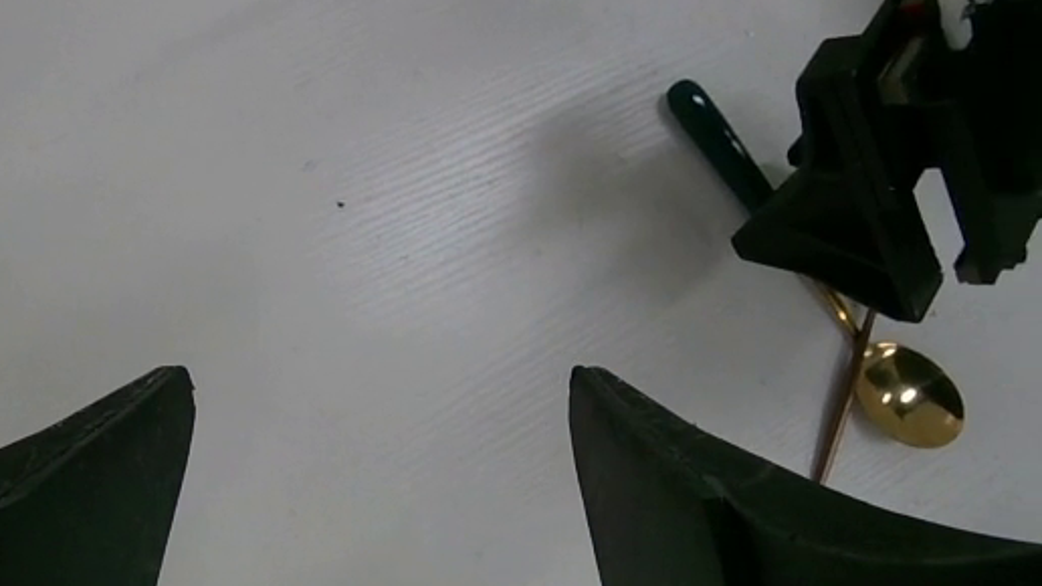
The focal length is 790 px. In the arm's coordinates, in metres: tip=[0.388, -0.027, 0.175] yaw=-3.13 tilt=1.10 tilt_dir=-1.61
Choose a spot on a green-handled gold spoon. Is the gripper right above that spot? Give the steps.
Green-handled gold spoon: pixel (909, 397)
Where the gripper would land: (351, 425)
Gap right in the picture ≈ 0.229 m
Gap up in the picture ≈ 0.009 m
Picture right, in the arm's axes = (cos(yaw), sin(yaw)) = (cos(-3.13), sin(-3.13)) = (-1.000, -0.012)
Picture up, in the arm's axes = (-sin(yaw), cos(yaw)) = (0.012, -1.000)
Move = gap right · picture right + gap up · picture up = 0.229 · (-1.000, -0.012) + 0.009 · (0.012, -1.000) = (-0.229, -0.012) m
Goal = tip + move = (0.388, -0.027) + (-0.229, -0.012) = (0.159, -0.039) m
Length of the move = √((-0.229)² + (-0.012)²) = 0.229 m
Lined up (within 0.02 m)? 0.229 ≥ 0.02, so no
